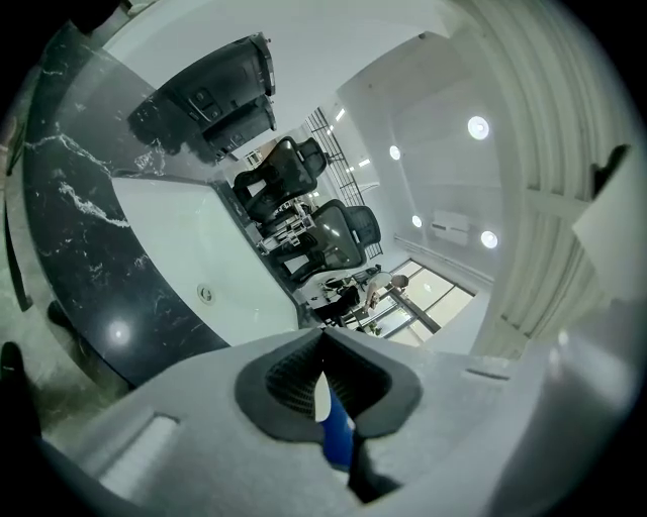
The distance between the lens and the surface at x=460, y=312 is 3.29m.
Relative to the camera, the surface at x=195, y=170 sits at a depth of 0.25m.
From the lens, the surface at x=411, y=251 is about 6.22m away.
